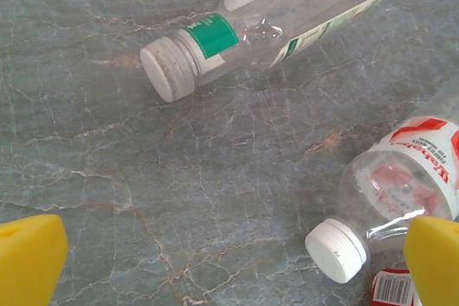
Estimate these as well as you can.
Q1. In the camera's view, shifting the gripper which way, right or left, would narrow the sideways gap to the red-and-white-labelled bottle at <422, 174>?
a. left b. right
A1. b.

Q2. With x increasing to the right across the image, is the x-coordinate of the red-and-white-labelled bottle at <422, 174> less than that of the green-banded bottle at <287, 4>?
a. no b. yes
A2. a.

